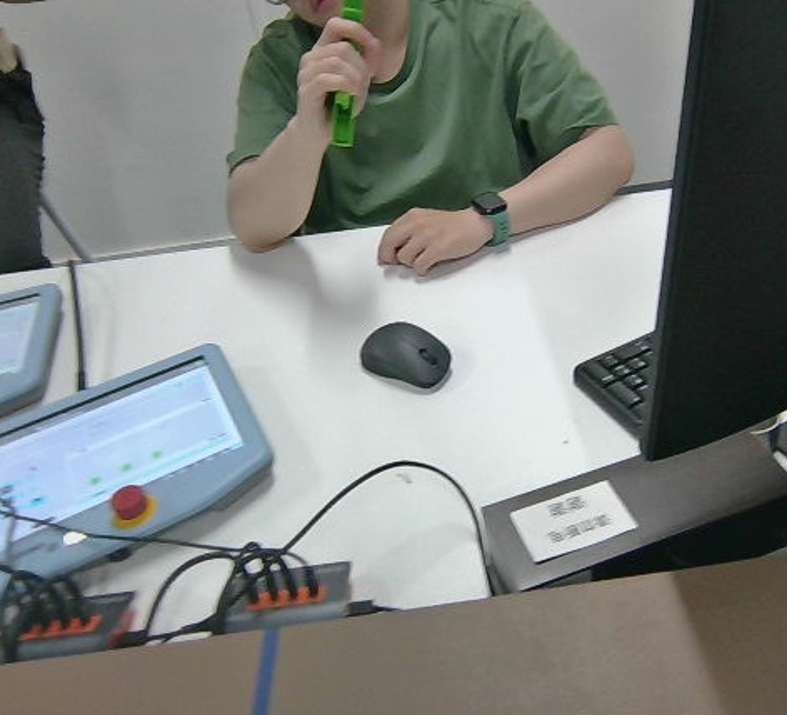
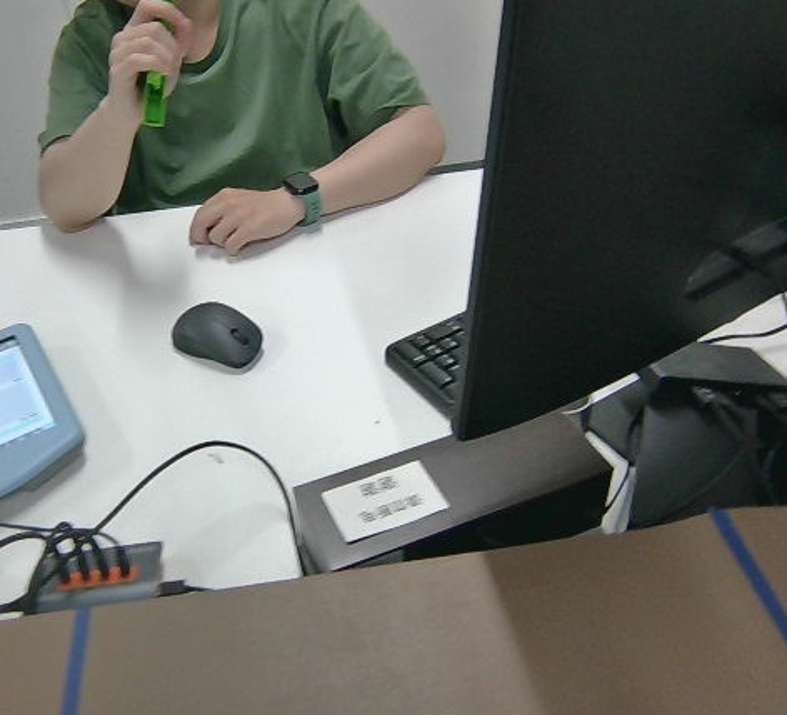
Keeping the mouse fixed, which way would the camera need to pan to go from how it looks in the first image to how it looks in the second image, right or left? right
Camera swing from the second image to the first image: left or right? left
